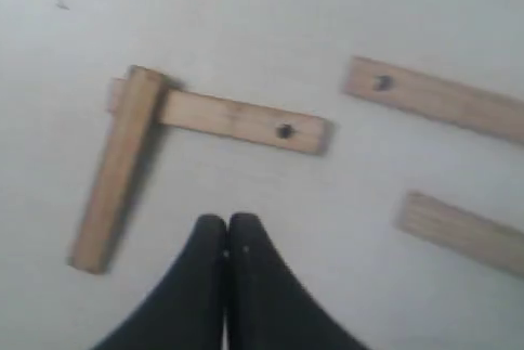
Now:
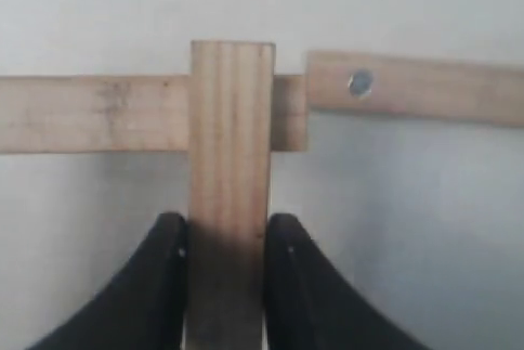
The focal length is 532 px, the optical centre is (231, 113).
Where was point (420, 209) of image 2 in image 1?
[406, 177]
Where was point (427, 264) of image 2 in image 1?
[402, 214]
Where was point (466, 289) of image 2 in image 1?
[426, 237]
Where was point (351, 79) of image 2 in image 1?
[376, 79]
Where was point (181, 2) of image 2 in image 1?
[273, 2]
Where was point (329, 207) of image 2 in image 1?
[344, 162]
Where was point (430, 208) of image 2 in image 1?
[413, 177]
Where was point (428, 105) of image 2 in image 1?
[427, 107]
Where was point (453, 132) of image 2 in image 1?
[441, 129]
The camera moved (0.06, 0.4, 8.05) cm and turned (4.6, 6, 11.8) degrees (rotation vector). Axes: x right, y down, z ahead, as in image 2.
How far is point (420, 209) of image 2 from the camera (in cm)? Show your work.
Same point in image 1: (406, 177)
Lens distortion: small
Without the rotation = (406, 177) rotated by (-4.6, -6, -11.8) degrees = (361, 187)
Disparity in x = 361 - 420 = -59 px
Pixels from centre = 361 - 231 = 130 px
Depth = (focal length × move right - pixels from centre × move ahead) / disparity = (532 × 0.06 - 130 × 8.05) / (-59) = (31.92 - 1046.5) / (-59) = -1014.58 / (-59) = 17.2 cm
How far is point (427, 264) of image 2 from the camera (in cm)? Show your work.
Same point in image 1: (402, 214)
Lens distortion: small
Without the rotation = (402, 214) rotated by (-4.6, -6, -11.8) degrees = (366, 224)
Disparity in x = 366 - 427 = -61 px
Pixels from centre = 366 - 231 = 135 px
Depth = (focal length × move right - pixels from centre × move ahead) / disparity = (532 × 0.06 - 135 × 8.05) / (-61) = (31.92 - 1086.75) / (-61) = -1054.83 / (-61) = 17.3 cm
